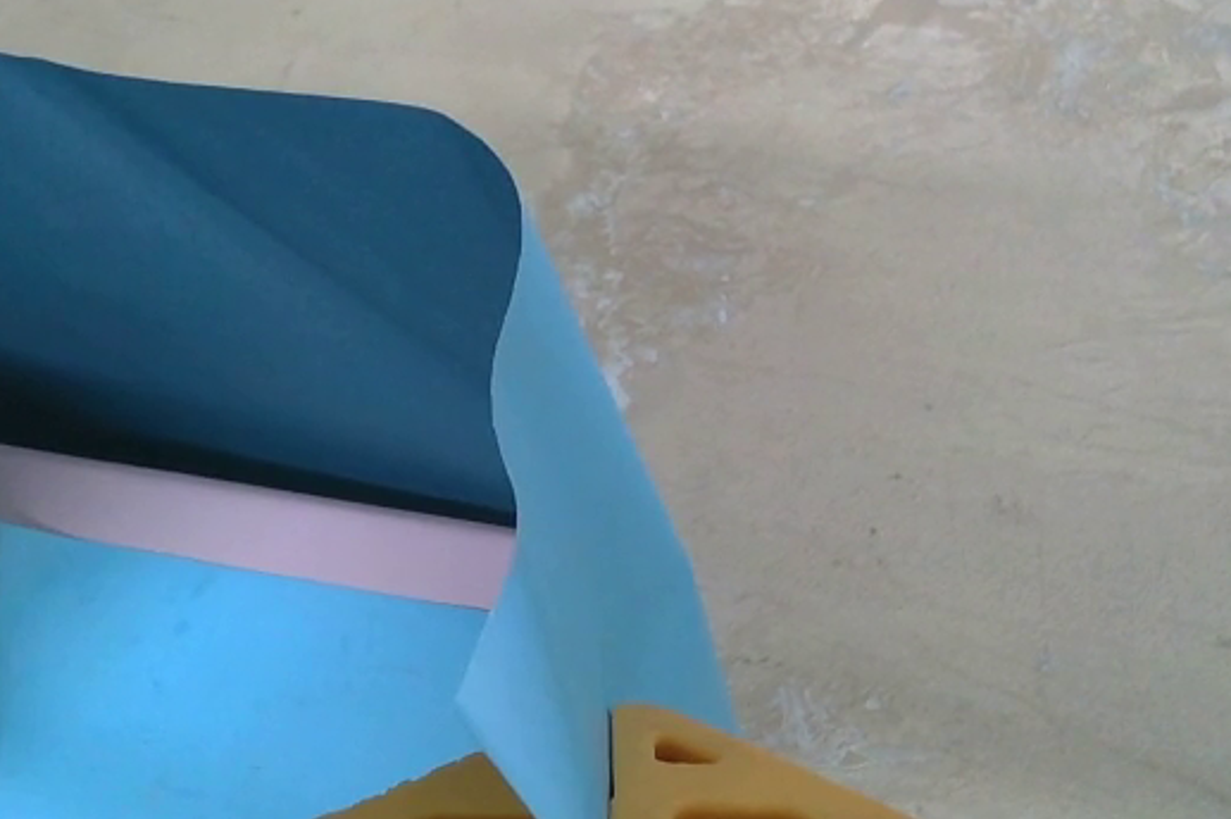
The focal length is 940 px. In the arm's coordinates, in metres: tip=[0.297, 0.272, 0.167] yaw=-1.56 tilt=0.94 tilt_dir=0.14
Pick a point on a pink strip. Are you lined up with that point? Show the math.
Pink strip: pixel (232, 524)
Spot straight below the gripper: (618, 756)
Gap right in the image ≈ -0.053 m
Gap up in the image ≈ 0.031 m
Image right, in the arm's axes = (cos(yaw), sin(yaw)) = (cos(-1.56), sin(-1.56)) = (0.011, -1.000)
Image up, in the arm's axes = (-sin(yaw), cos(yaw)) = (1.000, 0.011)
Move = gap right × image right + gap up × image up = -0.053 × (0.011, -1.000) + 0.031 × (1.000, 0.011) = (0.030, 0.053) m
Goal = tip + move = (0.297, 0.272) + (0.030, 0.053) = (0.327, 0.325) m
Distance to move = √(0.030² + 0.053²) = 0.061 m
Lined up (within 0.02 m)? 0.061 ≥ 0.02, so no
